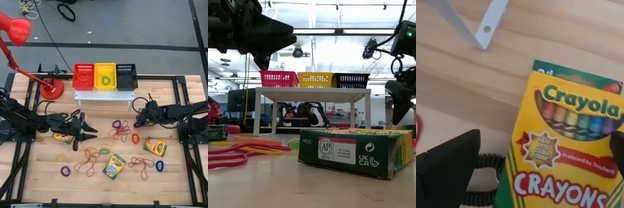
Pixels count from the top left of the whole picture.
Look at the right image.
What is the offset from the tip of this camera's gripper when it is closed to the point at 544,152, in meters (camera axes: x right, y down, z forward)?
(-0.002, 0.011, 0.007)

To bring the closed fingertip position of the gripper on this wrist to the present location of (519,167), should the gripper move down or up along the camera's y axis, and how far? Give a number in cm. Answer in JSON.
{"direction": "down", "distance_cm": 2.0}

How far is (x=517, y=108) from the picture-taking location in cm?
15.1

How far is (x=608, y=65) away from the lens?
0.478ft

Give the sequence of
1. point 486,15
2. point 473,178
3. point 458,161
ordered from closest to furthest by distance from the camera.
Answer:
point 458,161 < point 473,178 < point 486,15

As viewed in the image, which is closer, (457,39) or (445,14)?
(445,14)

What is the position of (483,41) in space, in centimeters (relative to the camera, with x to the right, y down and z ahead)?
(-3.1, -5.4, 16.4)

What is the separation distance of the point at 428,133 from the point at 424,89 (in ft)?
0.12

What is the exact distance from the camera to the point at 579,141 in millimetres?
114

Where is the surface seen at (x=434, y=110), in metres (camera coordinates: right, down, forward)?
(-0.072, 0.005, 0.162)

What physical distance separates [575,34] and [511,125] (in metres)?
0.09

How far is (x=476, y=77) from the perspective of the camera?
6.35 inches

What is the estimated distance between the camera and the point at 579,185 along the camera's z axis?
11.1cm

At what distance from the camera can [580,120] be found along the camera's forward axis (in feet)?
0.38

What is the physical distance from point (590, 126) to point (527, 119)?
4.0 cm

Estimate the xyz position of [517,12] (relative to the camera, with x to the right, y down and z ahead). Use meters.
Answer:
(-0.002, -0.081, 0.166)

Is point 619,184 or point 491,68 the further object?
point 491,68

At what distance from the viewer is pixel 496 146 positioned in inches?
5.83

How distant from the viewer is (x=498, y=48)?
16.3cm

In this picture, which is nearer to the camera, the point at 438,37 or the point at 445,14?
the point at 445,14

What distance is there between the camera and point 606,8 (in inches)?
6.06

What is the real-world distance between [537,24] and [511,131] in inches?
3.71

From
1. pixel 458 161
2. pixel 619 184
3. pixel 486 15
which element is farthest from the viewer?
pixel 486 15

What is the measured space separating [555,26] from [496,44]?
0.05 metres

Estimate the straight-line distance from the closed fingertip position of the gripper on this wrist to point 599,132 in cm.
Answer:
3.3

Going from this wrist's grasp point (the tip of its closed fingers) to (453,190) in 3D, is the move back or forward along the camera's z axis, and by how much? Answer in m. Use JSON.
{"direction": "back", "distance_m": 0.028}

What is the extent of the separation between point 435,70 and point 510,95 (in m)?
0.07
